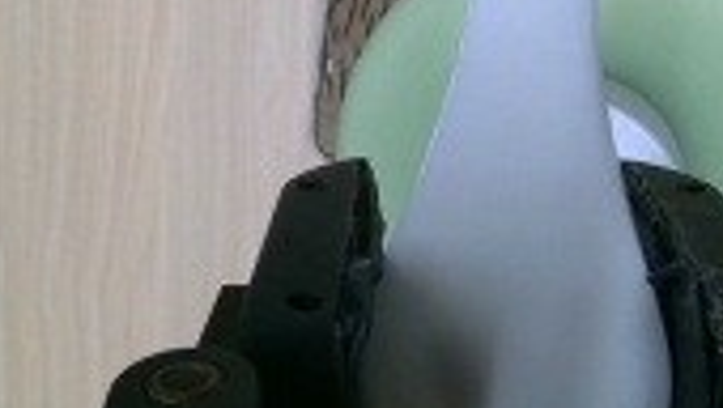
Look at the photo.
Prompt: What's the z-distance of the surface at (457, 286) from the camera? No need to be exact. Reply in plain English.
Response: Depth: 9 cm.

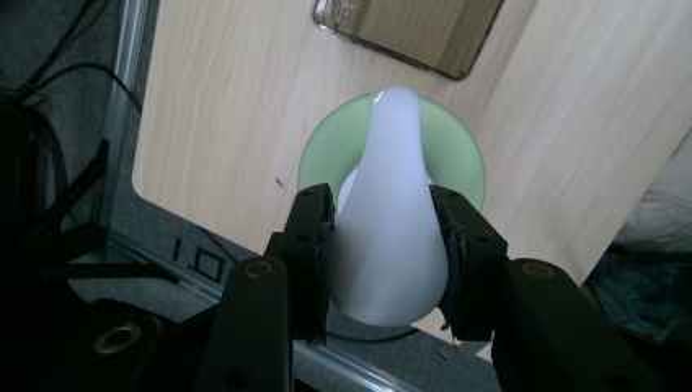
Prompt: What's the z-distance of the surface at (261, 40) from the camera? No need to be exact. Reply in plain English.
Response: Depth: 42 cm.

